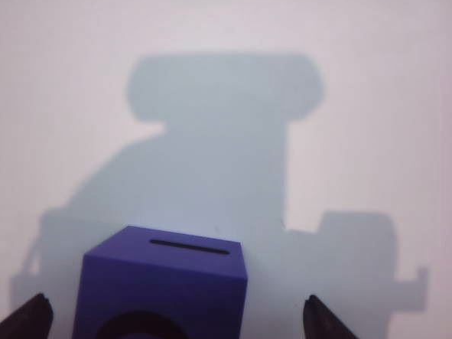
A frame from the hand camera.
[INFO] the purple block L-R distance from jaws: Left by 6 millimeters.
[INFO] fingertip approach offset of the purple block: 7 millimeters.
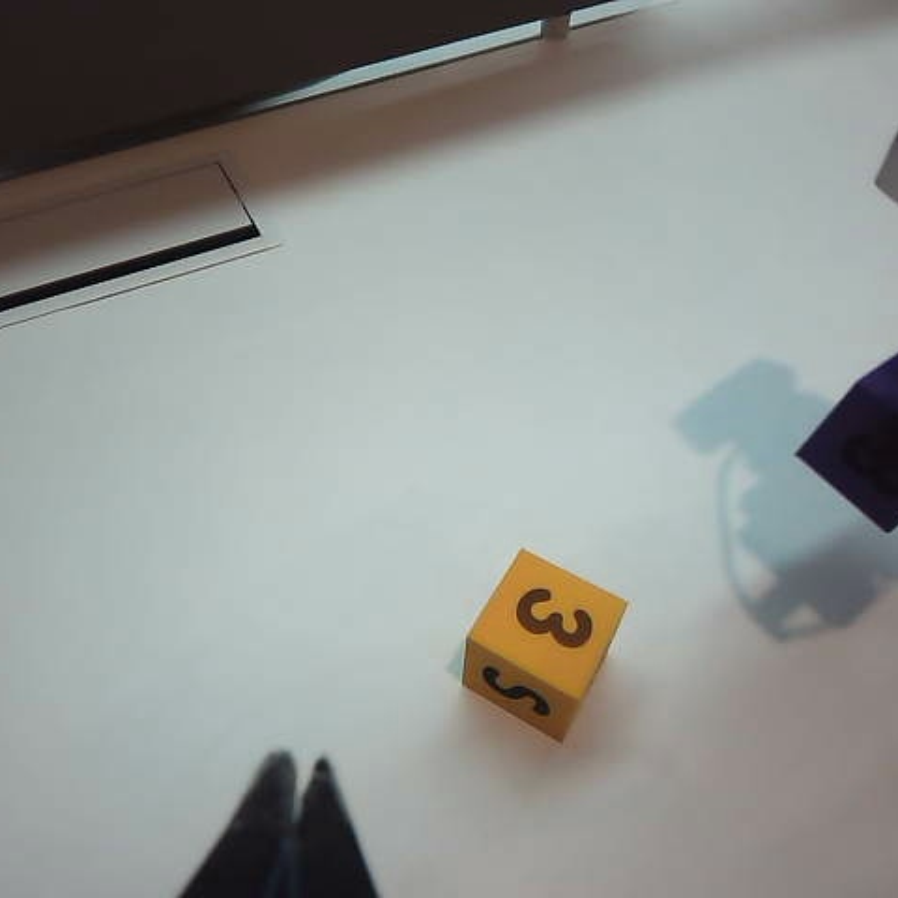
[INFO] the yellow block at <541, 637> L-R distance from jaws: Right by 72 millimeters.
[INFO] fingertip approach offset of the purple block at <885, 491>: 240 millimeters.
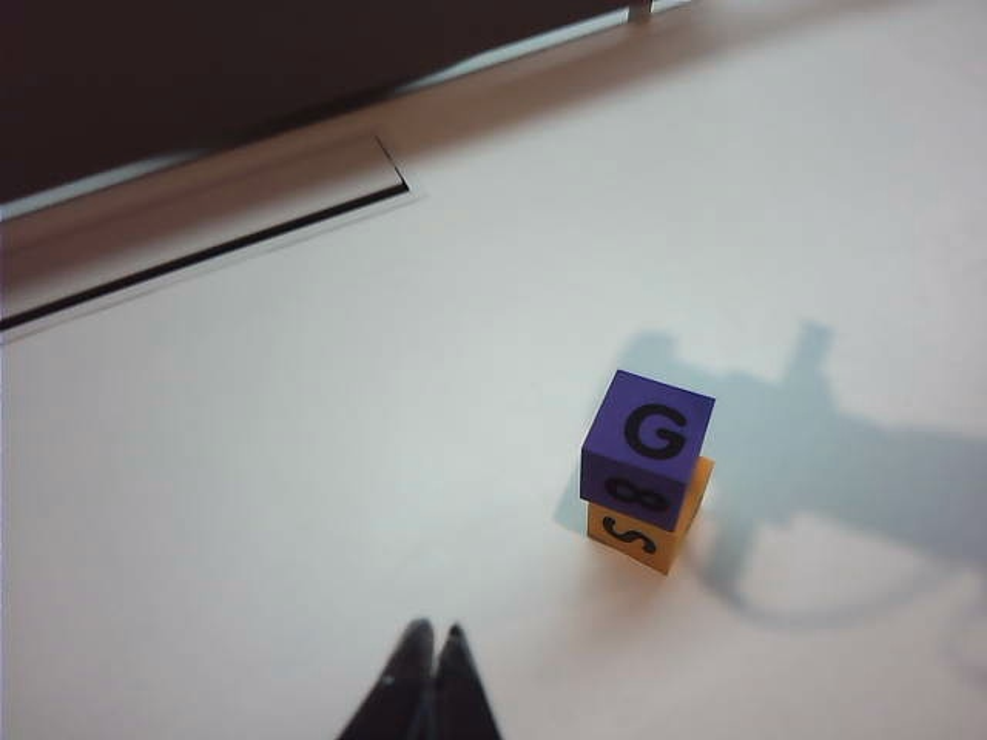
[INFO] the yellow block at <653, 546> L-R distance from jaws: Right by 85 millimeters.
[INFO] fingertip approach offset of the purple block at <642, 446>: 206 millimeters.
